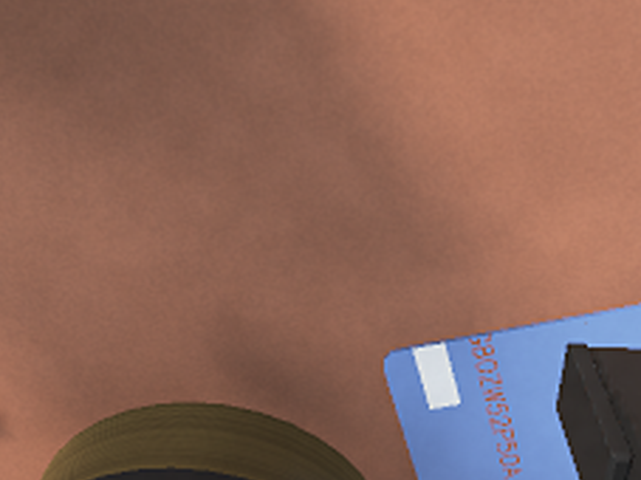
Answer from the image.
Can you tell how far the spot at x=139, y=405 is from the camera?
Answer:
around 5.8 inches
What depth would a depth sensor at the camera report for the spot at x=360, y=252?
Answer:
around 5.0 inches
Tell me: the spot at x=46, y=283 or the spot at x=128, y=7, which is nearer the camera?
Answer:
the spot at x=128, y=7
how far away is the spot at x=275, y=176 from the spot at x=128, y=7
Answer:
around 1.3 inches
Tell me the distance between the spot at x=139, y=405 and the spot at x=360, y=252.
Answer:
around 2.0 inches
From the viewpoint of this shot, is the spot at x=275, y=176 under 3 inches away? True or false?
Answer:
false
